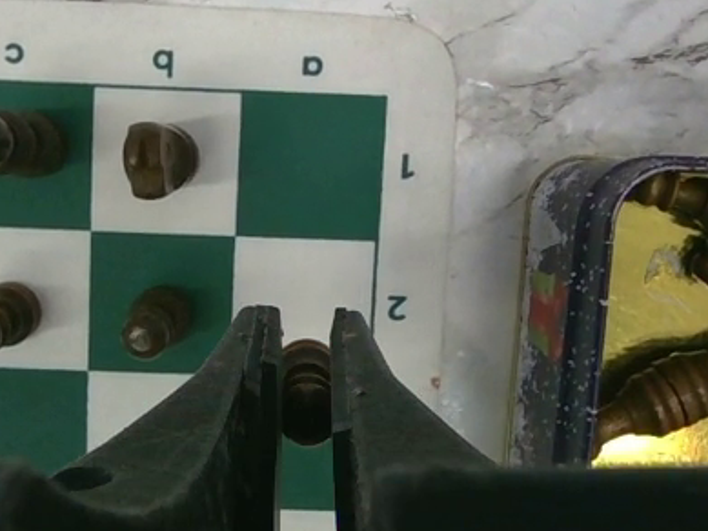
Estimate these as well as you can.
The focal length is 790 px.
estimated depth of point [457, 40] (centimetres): 20.1
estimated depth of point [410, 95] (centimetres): 20.2
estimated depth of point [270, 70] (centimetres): 19.9
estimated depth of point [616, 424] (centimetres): 20.1
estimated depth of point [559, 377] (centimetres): 17.5
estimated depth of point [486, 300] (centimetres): 21.3
